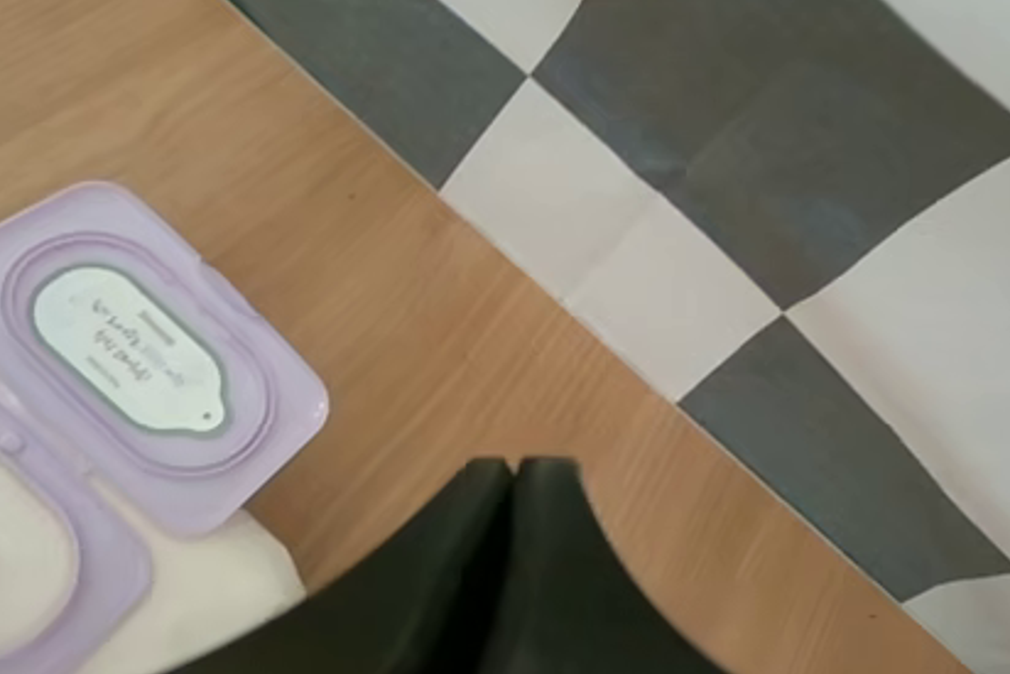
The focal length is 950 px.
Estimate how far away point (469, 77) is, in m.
0.424
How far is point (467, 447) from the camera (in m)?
0.398
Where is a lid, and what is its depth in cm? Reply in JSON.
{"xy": [133, 351], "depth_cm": 28.6}
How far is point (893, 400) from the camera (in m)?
0.405
